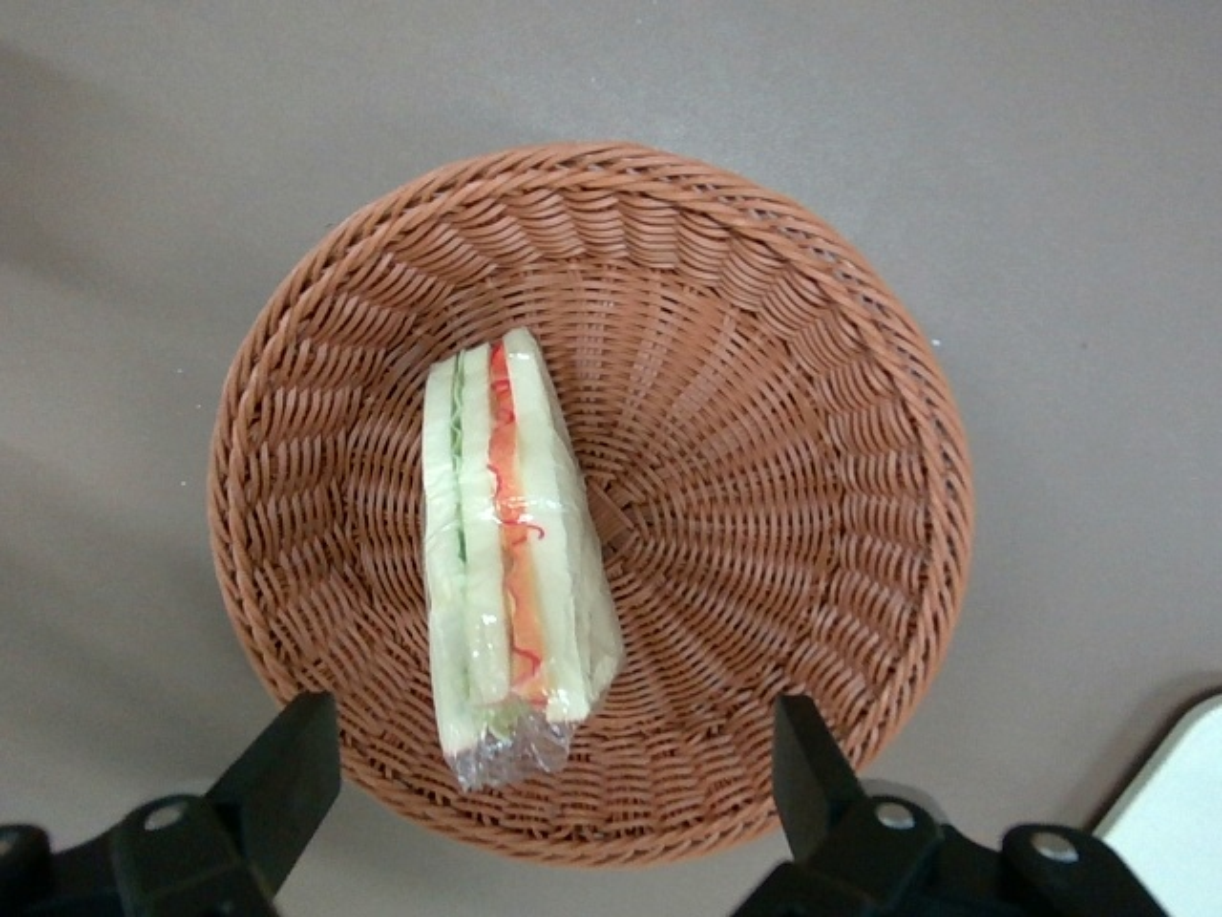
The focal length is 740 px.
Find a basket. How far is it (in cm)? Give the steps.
Pixel: (757, 402)
Opposite edges: (210, 504), (970, 504)
Size in pixels = 970 - 210 = 760 px
Physical size ≈ 28.7 cm
Depth = focal length * physical size / size in pixels = 740 * 28.7 / 760 = 27.9 cm
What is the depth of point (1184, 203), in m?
0.292
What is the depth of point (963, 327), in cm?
30.8
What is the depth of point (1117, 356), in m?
0.308
